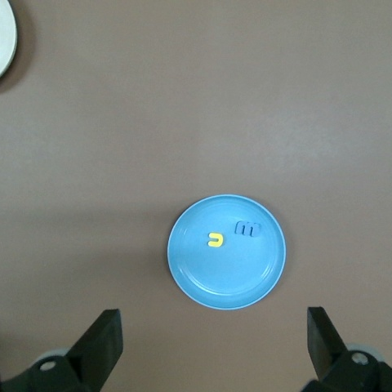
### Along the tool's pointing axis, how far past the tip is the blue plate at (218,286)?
Around 14.8 inches.

